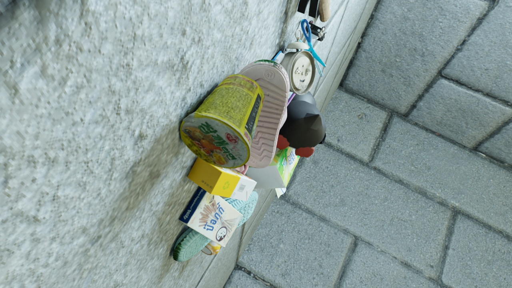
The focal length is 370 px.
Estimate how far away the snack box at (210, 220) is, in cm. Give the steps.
Edge pixels: (188, 202), (234, 230)
Actual size across the view: about 11.1 cm
Apparent size = sqrt((234 - 188)^2 + (230 - 202)^2) = 54 px
Depth = focal length * actual size / apparent size = 370 * 11.1 / 54 = 76.1 cm
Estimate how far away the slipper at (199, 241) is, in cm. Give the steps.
Edge pixels: (172, 251), (257, 195)
Actual size across the view: about 23.6 cm
Apparent size = sqrt((257 - 172)^2 + (251 - 195)^2) = 102 px
Depth = focal length * actual size / apparent size = 370 * 23.6 / 102 = 85.6 cm
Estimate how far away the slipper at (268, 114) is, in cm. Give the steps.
Edge pixels: (260, 59), (268, 165)
Actual size across the view: about 18.6 cm
Apparent size = sqrt((268 - 260)^2 + (165 - 59)^2) = 106 px
Depth = focal length * actual size / apparent size = 370 * 18.6 / 106 = 64.9 cm
